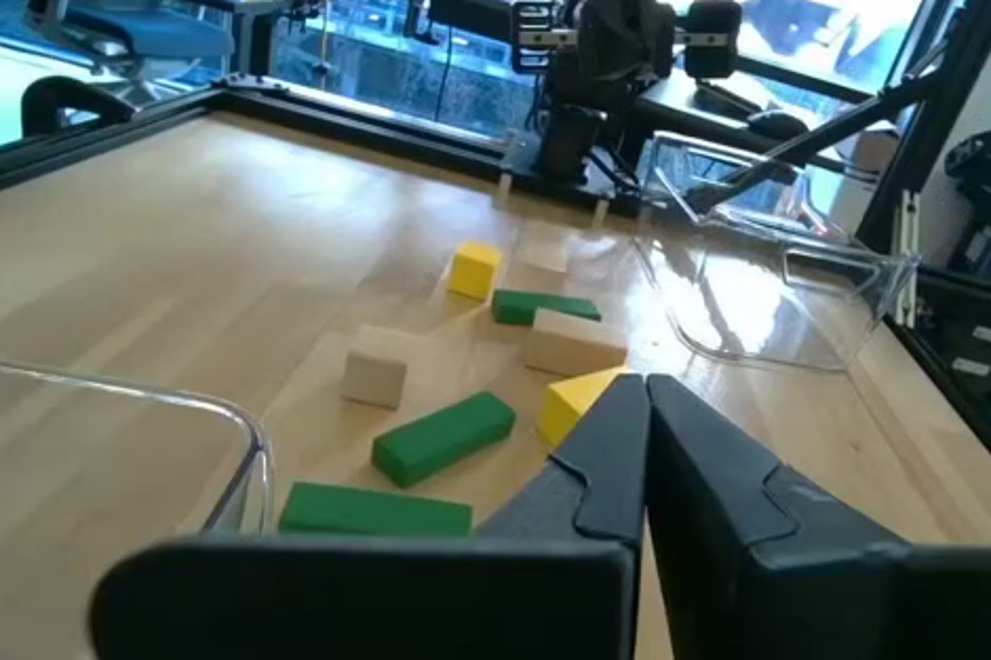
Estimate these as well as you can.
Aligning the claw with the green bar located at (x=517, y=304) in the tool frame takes 6 cm left and 12 cm down.
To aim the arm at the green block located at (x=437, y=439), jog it 9 cm left and 14 cm down.
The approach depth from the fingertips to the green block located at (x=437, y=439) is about 21 cm.
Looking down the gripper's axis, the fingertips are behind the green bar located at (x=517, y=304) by 35 cm.
